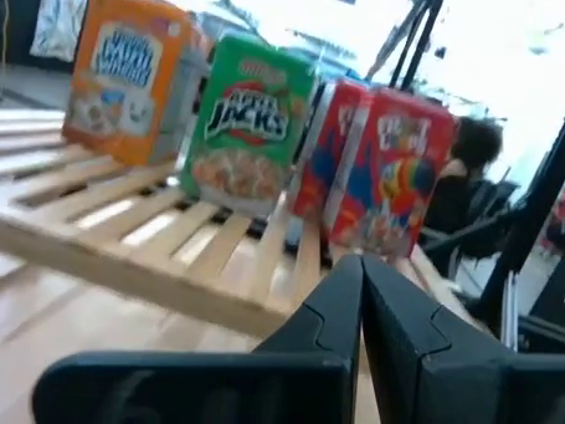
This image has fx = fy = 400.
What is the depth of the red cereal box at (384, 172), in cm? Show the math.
Real size ~ 7.7 cm
Edges: (341, 159), (433, 187)
Size in pixels = sqrt((433 - 341)**2 + (187 - 159)**2) = 96 px
Depth = focal length * real size / size in pixels = 400 * 7.7 / 96 = 32.1 cm
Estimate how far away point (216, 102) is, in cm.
29.9
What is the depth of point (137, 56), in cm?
30.7
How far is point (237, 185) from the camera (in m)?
0.308
